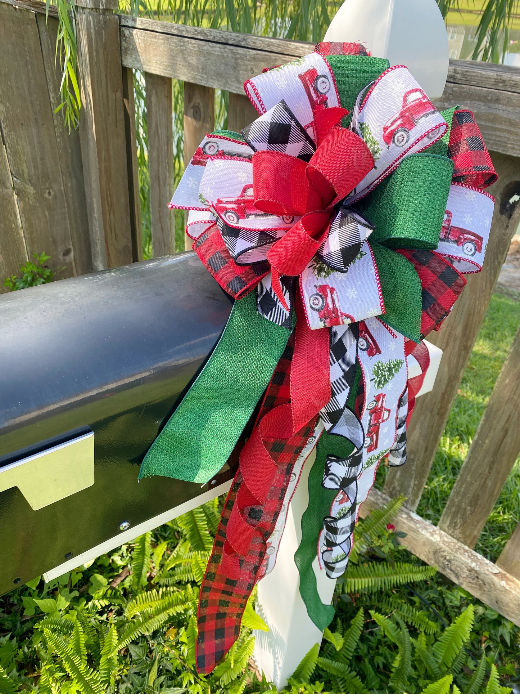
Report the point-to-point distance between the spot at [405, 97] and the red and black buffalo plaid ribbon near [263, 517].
roughly 400 mm
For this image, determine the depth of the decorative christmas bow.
roughly 497 mm
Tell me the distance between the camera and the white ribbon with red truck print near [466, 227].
roughly 523 mm
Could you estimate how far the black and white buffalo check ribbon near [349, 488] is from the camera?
roughly 606 mm
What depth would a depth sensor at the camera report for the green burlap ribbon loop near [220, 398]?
roughly 513 mm
